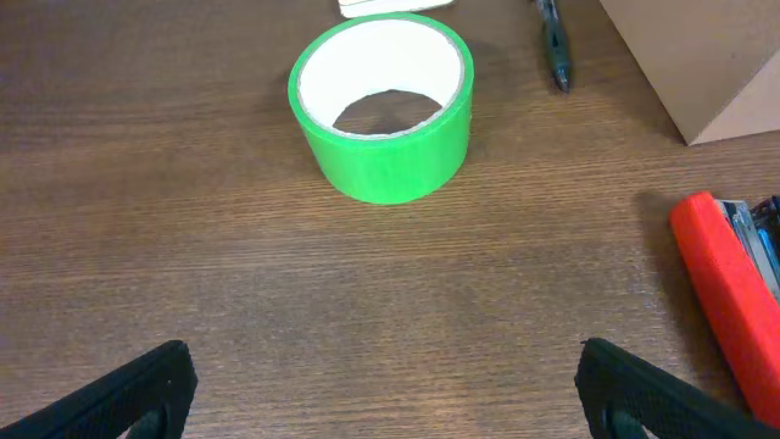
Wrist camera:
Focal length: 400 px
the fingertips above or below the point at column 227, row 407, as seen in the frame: above
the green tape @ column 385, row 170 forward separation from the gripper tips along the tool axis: 0.104 m
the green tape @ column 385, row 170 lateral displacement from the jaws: left 0.002 m
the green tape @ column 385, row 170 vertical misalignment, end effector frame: up 0.012 m
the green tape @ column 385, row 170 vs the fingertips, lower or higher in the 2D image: higher
